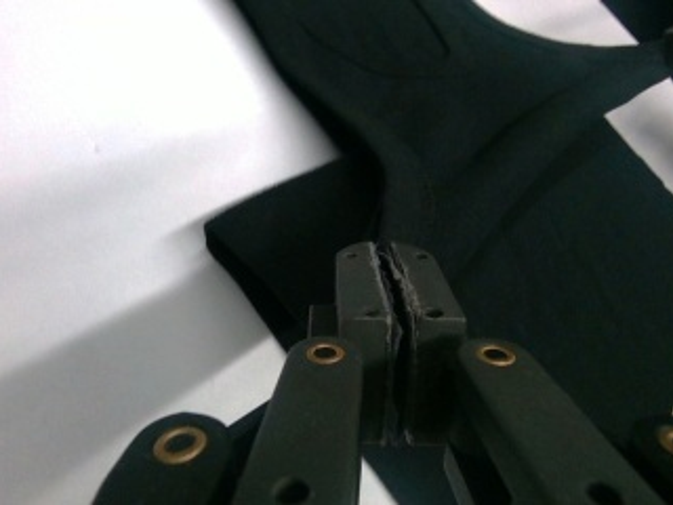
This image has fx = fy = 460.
Operator: Which object lies further away from the lens, the spot at (x=11, y=251) or the spot at (x=423, y=87)?
A) the spot at (x=11, y=251)
B) the spot at (x=423, y=87)
Robot: B)
Operator: Quick one: depth of the spot at (x=261, y=268)?
A) 6.6 inches
B) 12.2 inches
Robot: A)
Operator: Guess how far the spot at (x=364, y=188) is from the lens.
A) 17.1 inches
B) 3.9 inches
C) 35.6 inches
D) 8.2 inches
Robot: D)
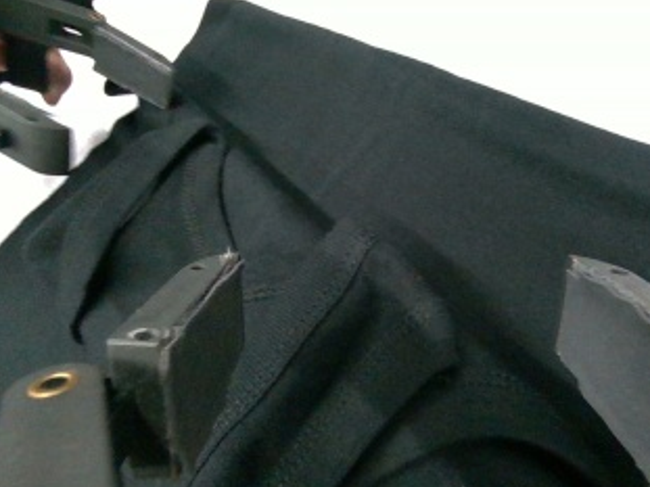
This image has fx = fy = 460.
Operator: Which object lies further away from the lens, the spot at (x=582, y=302) or the spot at (x=492, y=17)?
A) the spot at (x=492, y=17)
B) the spot at (x=582, y=302)
Robot: A)
Operator: Quick one: depth of the spot at (x=216, y=28)?
A) 11.6 inches
B) 7.5 inches
C) 17.8 inches
D) 27.3 inches
Robot: A)
Operator: Guess how far the spot at (x=304, y=281) is from the lens.
A) 5.9 inches
B) 1.8 inches
C) 1.0 inches
D) 3.3 inches
Robot: A)
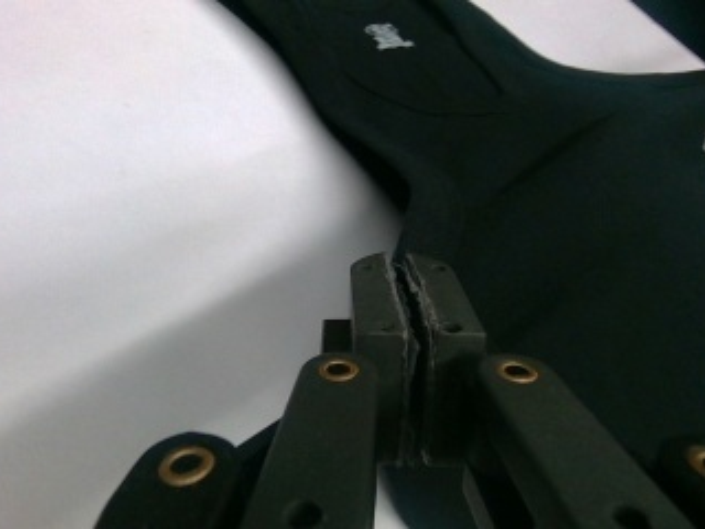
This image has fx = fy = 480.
Operator: Which object lies further away from the lens, the spot at (x=402, y=89) or the spot at (x=589, y=426)?
A) the spot at (x=402, y=89)
B) the spot at (x=589, y=426)
Robot: A)
Operator: Quick one: depth of the spot at (x=115, y=234)?
A) 1.9 inches
B) 6.6 inches
C) 12.2 inches
D) 3.6 inches
Robot: B)
Operator: Guess how far the spot at (x=479, y=139) is from the lens.
A) 27.4 inches
B) 10.8 inches
C) 6.8 inches
D) 17.2 inches
Robot: B)
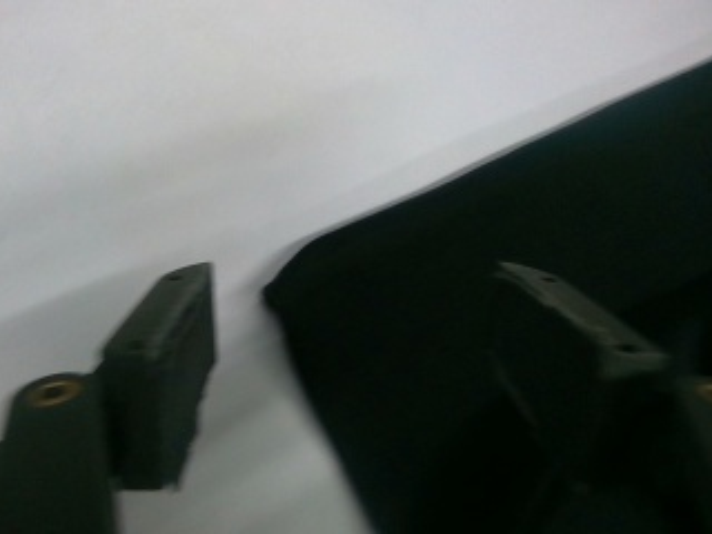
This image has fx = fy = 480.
Operator: Which object lies further away from the lens, the spot at (x=179, y=348) or the spot at (x=388, y=439)?
A) the spot at (x=388, y=439)
B) the spot at (x=179, y=348)
Robot: A)
Operator: Quick one: depth of the spot at (x=544, y=188)?
A) 13.9 inches
B) 7.3 inches
Robot: B)
Operator: Guess how far the spot at (x=107, y=81) is from the lens.
A) 3.3 inches
B) 6.1 inches
Robot: B)
